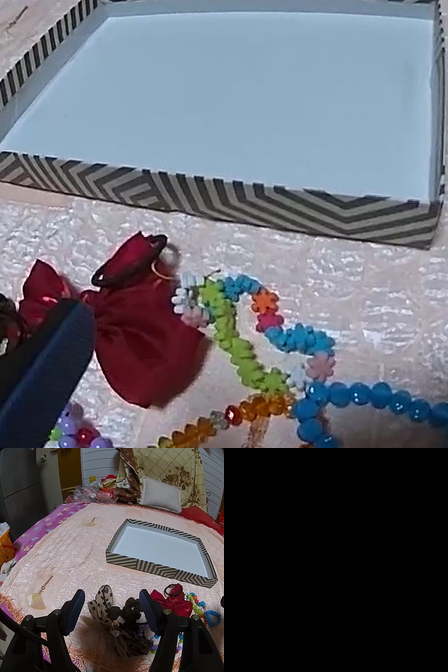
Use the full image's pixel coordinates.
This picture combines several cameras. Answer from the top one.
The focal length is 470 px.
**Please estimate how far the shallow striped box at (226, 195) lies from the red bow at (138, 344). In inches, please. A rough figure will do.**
I get 3 inches.

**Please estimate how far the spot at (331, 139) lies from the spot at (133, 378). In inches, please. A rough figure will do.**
I get 7 inches.

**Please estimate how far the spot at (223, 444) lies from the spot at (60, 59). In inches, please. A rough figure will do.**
I get 14 inches.

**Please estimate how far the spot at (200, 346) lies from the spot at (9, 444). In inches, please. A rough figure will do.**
I get 6 inches.

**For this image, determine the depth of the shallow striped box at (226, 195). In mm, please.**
Its depth is about 232 millimetres.

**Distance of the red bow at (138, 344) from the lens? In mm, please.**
The camera is 206 millimetres from the red bow at (138, 344).

